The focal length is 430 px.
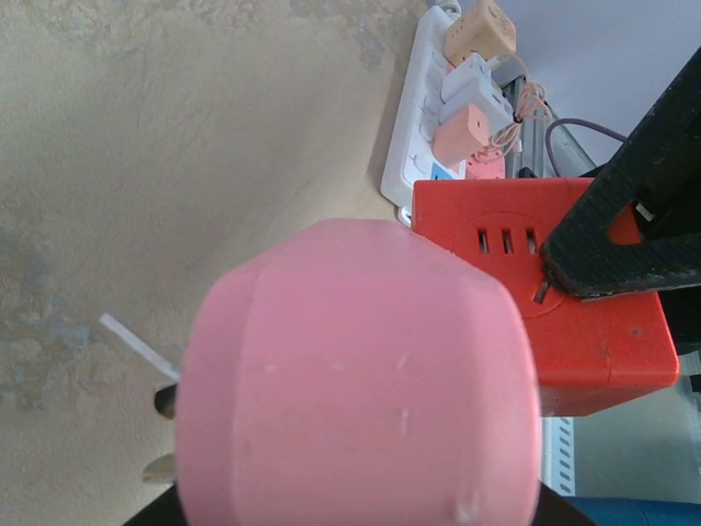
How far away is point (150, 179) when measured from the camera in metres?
0.249

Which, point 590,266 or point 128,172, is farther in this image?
point 128,172

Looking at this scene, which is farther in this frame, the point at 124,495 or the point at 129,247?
the point at 129,247

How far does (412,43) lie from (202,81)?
1.005 ft

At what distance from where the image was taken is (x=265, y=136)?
315 millimetres

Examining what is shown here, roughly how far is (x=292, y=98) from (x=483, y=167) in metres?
0.213

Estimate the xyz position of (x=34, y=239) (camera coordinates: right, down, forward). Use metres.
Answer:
(-0.152, -0.012, 0.203)

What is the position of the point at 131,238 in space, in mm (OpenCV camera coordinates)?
(-120, -14, 231)

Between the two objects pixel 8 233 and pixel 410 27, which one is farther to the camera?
pixel 410 27

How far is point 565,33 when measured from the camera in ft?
2.059

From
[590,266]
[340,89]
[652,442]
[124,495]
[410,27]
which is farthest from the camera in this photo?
[652,442]

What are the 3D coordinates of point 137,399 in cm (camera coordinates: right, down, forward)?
(-10.5, 6.6, 20.8)

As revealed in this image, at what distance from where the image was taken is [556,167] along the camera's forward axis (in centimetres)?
66.4

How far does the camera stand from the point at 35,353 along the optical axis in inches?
7.42

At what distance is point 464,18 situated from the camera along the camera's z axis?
0.473 m

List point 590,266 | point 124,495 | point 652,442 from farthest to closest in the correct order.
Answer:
point 652,442 > point 124,495 > point 590,266

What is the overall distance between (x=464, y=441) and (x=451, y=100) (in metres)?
0.419

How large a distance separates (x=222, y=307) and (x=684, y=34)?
77.8 cm

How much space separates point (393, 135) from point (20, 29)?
280 mm

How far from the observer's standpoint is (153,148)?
25.6cm

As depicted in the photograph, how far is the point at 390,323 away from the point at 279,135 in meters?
0.291

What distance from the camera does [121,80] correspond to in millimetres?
258

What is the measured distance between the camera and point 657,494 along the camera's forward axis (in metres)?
0.515
